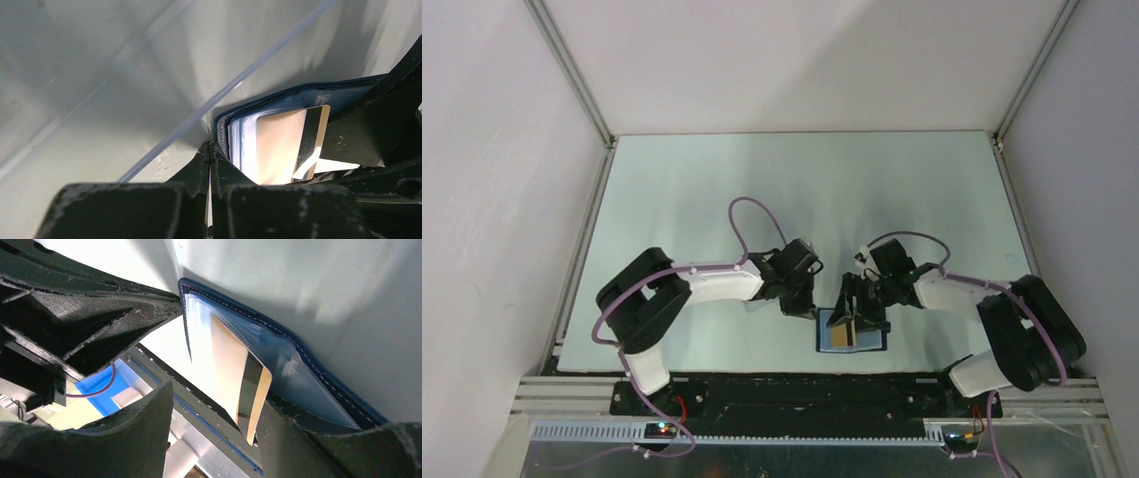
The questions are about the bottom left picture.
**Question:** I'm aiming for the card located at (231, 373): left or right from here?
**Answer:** right

